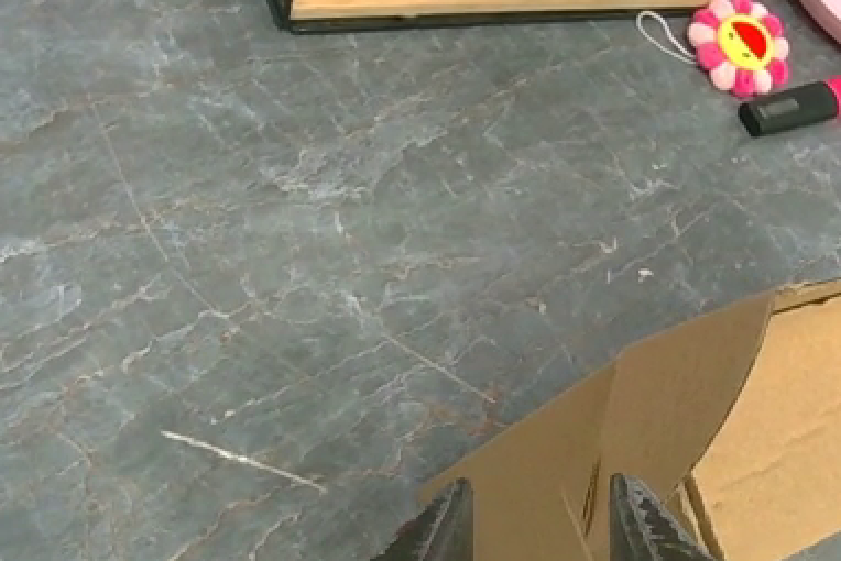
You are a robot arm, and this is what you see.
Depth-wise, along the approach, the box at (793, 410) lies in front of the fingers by 2.3 inches.
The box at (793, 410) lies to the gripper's right.
